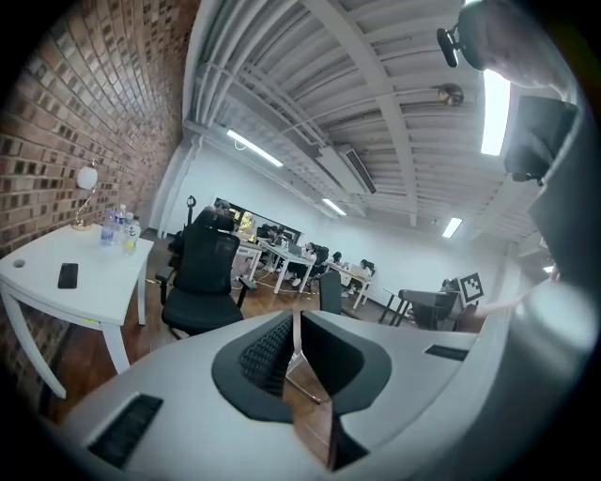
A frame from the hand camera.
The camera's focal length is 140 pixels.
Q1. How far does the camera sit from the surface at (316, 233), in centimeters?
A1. 583.0

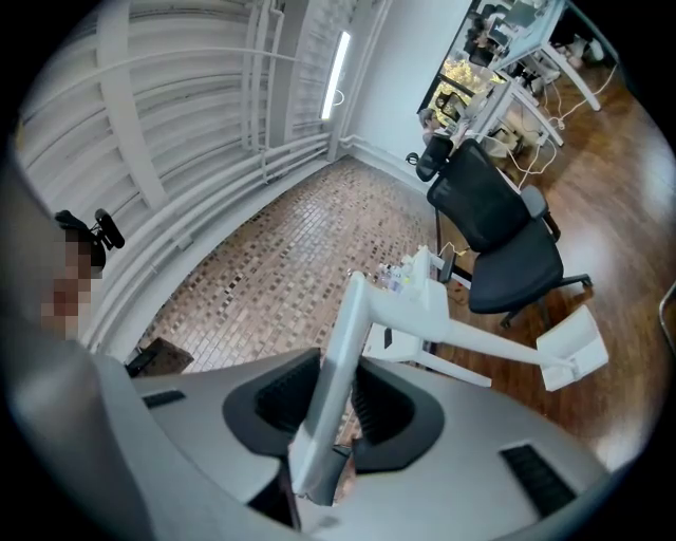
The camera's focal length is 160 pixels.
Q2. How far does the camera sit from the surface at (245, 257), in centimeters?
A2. 135.5

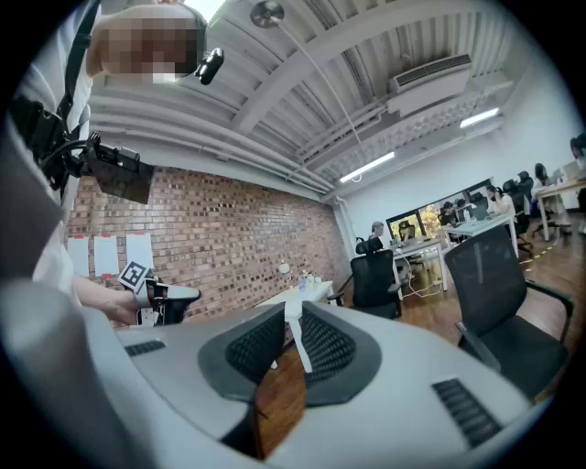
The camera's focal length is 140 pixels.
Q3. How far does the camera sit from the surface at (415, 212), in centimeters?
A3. 293.5

